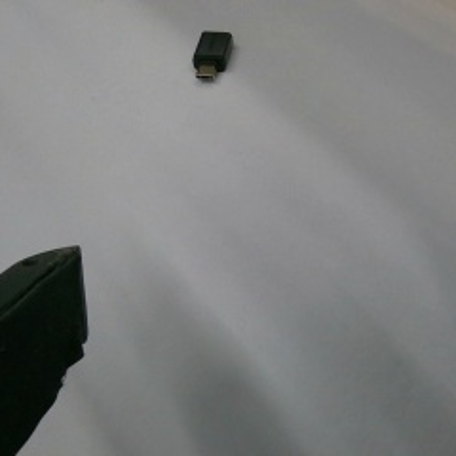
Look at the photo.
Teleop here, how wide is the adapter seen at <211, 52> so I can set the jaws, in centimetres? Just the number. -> 1.5
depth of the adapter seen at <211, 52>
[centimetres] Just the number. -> 18.0
